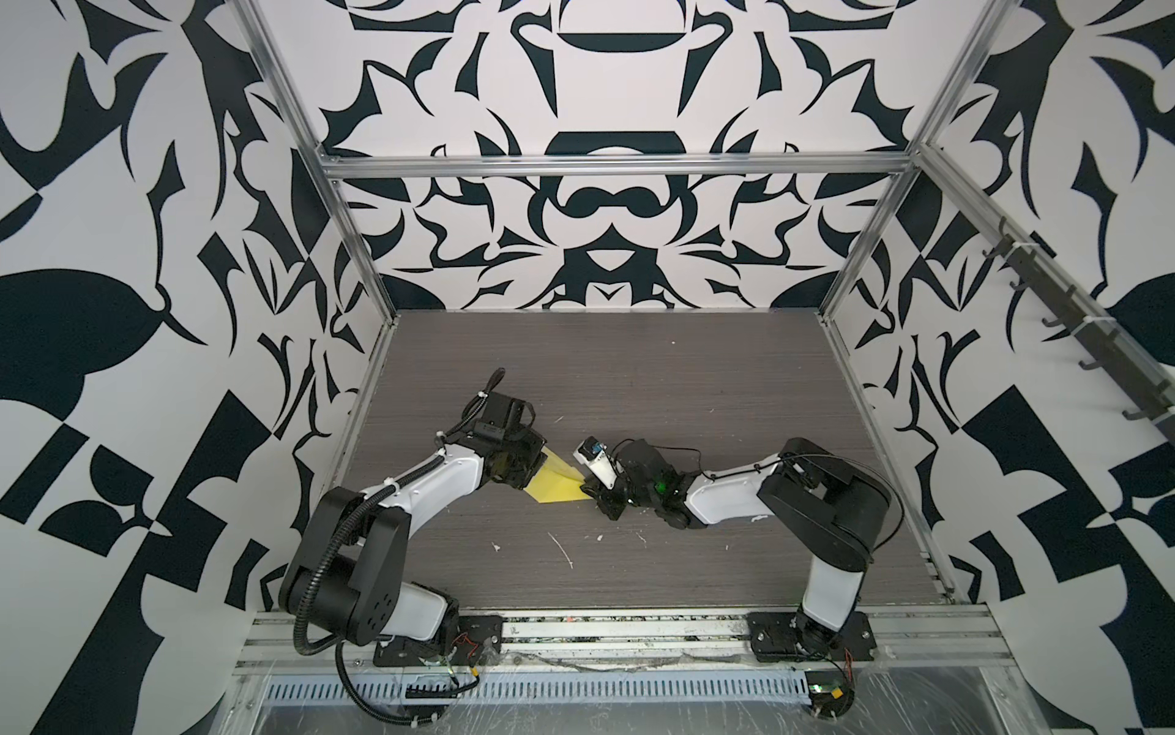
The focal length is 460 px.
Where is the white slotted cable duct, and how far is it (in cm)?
(729, 687), 71.7 cm
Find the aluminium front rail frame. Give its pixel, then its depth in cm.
(962, 639), 77.6 cm
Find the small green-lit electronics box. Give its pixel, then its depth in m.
(827, 689), 0.722 m
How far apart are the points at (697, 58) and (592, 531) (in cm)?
88.1
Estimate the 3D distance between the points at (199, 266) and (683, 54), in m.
0.851
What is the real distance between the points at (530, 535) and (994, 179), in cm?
101.6
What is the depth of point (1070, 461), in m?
0.655
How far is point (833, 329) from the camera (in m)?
1.274
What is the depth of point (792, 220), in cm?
108.4
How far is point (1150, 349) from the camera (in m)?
0.563
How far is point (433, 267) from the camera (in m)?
1.179
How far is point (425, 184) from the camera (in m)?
1.007
